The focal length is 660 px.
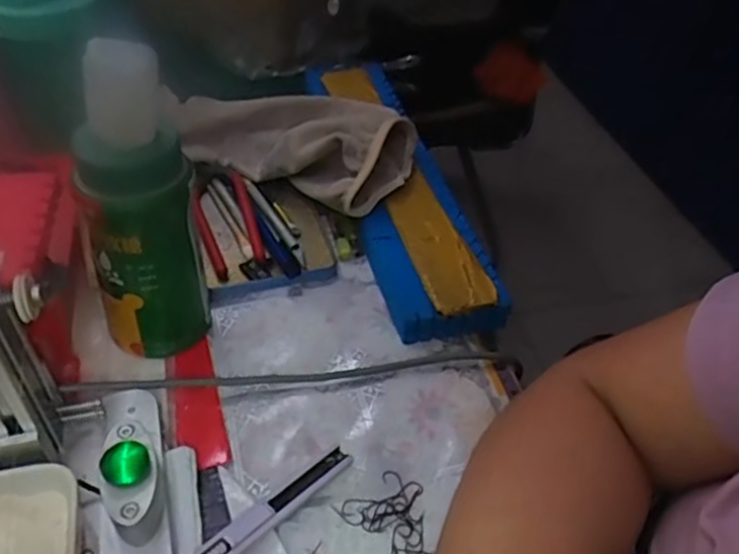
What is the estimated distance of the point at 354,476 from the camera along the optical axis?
38.0cm

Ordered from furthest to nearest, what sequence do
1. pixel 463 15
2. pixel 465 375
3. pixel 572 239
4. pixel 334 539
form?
pixel 572 239, pixel 463 15, pixel 465 375, pixel 334 539

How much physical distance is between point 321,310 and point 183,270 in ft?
0.348

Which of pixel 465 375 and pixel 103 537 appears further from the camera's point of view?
pixel 465 375

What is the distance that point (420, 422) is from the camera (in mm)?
408

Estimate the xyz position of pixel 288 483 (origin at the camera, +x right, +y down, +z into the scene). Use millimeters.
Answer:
(-46, 118, 374)

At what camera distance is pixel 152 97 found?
0.336 m

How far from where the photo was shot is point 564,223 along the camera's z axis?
128.6 cm

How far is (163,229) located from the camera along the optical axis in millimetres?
372

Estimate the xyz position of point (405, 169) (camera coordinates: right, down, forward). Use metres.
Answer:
(0.028, -0.082, 0.500)

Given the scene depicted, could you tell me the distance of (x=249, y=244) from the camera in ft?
1.633

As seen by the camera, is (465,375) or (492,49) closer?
(465,375)

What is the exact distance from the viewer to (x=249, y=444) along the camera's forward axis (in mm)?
392

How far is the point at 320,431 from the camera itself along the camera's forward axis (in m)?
0.398

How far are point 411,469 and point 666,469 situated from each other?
0.462 ft

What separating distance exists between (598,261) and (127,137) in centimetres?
117.2

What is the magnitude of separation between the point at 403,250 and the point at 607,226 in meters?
0.955

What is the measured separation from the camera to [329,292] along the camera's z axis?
474 mm

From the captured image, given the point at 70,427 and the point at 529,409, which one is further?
the point at 70,427

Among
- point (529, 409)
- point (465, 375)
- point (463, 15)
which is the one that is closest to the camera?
point (529, 409)

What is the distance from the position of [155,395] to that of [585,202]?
1.050 metres

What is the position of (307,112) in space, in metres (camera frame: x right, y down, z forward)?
(-0.051, -0.135, 0.541)

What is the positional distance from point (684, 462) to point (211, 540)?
0.231 metres
